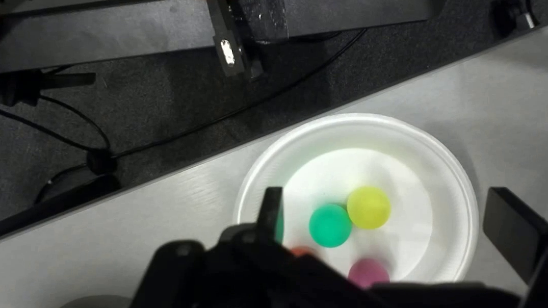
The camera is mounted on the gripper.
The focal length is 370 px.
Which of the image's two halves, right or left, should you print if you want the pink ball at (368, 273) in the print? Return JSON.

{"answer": "right"}

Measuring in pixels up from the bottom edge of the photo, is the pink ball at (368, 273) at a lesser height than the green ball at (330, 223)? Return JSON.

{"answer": "yes"}

